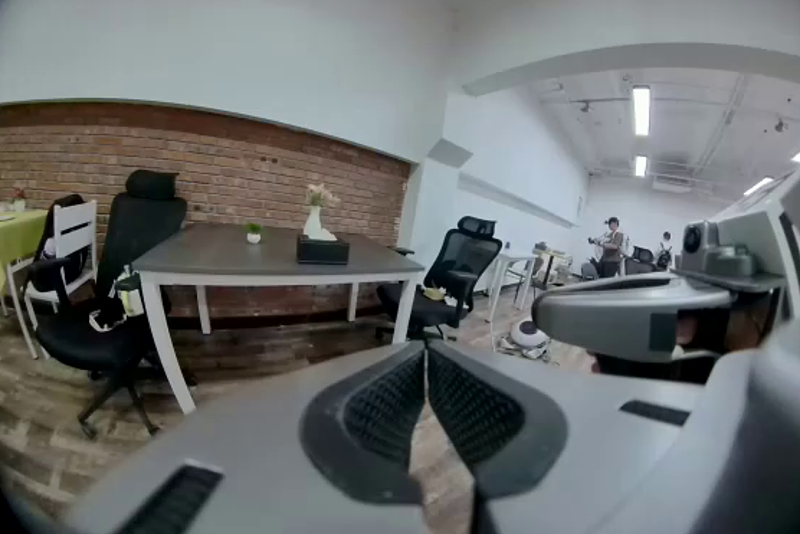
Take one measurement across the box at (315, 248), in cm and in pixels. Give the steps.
Real size ≈ 21.4 cm
Edges: (296, 247), (349, 251)
Apparent size = sqrt((349 - 296)^2 + (251 - 247)^2) = 53 px
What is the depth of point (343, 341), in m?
1.450
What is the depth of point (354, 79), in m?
1.261
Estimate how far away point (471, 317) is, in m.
2.289
